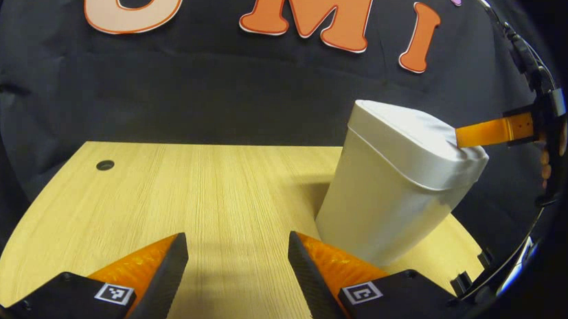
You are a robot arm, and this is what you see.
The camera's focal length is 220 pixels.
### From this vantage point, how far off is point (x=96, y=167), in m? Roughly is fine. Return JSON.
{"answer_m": 0.45}

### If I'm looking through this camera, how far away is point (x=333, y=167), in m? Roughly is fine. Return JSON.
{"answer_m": 0.69}

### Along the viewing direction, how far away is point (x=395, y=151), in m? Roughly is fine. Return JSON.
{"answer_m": 0.24}

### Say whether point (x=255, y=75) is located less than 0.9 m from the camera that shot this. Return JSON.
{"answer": true}

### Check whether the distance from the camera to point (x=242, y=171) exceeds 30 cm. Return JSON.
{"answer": true}

